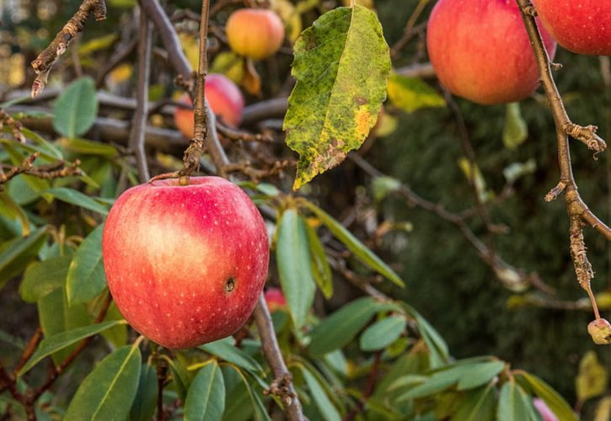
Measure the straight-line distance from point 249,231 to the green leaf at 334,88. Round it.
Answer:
3 in
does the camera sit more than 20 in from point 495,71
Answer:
Yes
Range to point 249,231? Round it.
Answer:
20 in
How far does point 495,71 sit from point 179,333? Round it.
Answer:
10 in
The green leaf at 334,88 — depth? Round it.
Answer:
19 in
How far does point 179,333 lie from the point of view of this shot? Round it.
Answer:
20 in
